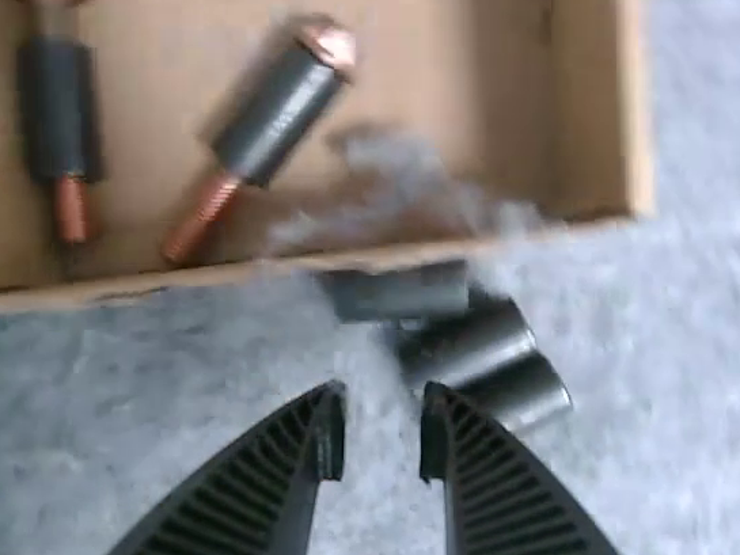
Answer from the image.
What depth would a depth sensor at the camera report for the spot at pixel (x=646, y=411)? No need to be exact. 17 cm
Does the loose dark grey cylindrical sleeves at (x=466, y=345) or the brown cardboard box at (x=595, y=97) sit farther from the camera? The loose dark grey cylindrical sleeves
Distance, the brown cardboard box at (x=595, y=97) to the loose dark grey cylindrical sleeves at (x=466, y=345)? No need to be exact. 7 cm
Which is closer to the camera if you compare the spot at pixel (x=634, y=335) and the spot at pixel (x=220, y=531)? The spot at pixel (x=220, y=531)
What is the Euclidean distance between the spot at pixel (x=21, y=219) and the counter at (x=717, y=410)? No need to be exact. 19 cm
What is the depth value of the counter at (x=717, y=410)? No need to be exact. 17 cm
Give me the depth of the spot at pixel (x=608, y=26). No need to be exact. 13 cm
